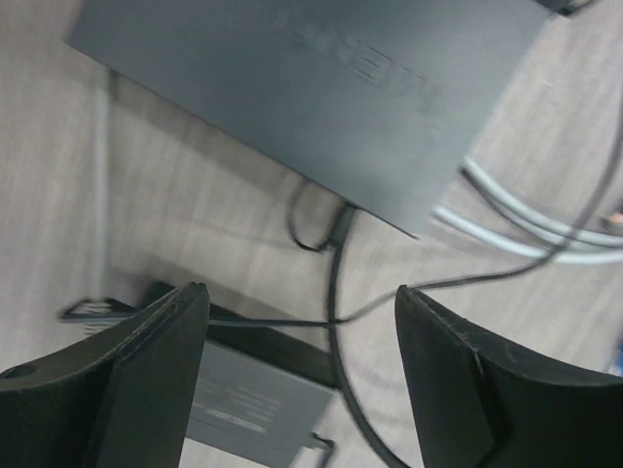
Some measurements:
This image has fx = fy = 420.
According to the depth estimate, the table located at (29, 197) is 0.21 metres from the camera.
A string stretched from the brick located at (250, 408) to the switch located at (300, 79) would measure 0.15 metres.
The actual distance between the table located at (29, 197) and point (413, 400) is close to 0.20 metres.
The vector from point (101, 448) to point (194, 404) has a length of 0.14 metres.
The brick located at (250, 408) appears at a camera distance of 0.20 metres.
